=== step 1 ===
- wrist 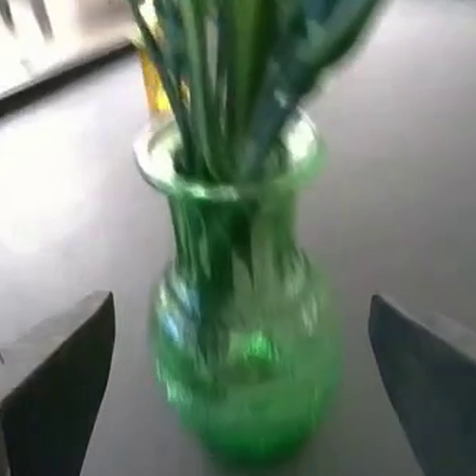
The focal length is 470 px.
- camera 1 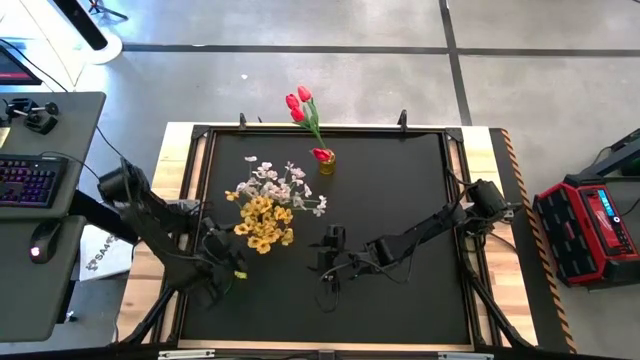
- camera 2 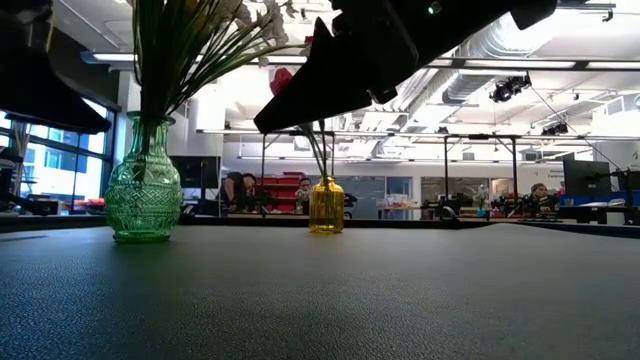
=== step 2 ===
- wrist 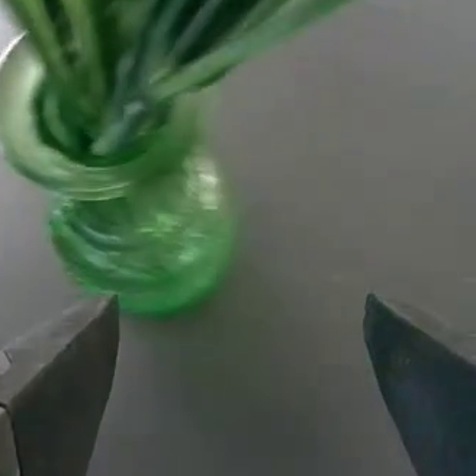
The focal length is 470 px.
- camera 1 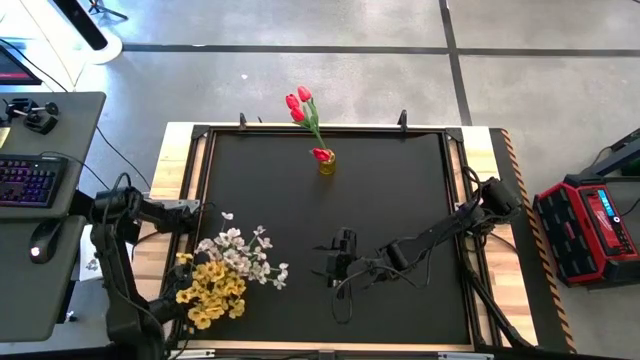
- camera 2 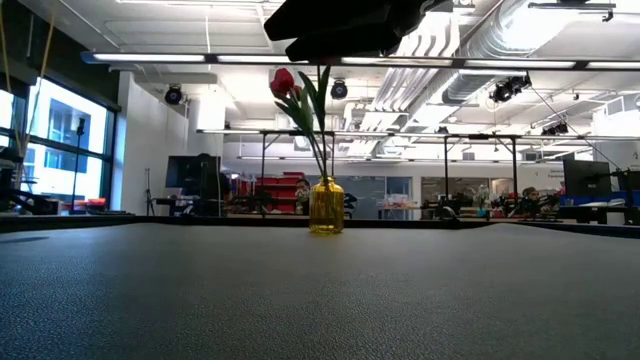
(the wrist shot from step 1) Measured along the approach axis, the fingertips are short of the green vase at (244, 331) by 1.3 inches.
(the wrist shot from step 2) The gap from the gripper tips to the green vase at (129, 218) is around 2.3 inches.
